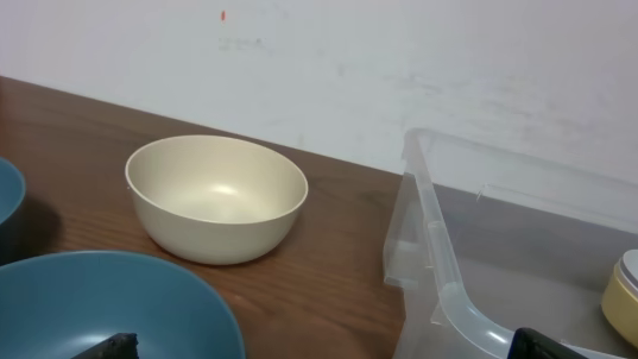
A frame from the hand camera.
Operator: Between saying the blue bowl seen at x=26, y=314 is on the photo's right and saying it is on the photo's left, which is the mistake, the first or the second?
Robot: The first.
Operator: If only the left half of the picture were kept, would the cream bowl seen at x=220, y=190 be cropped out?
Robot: No.
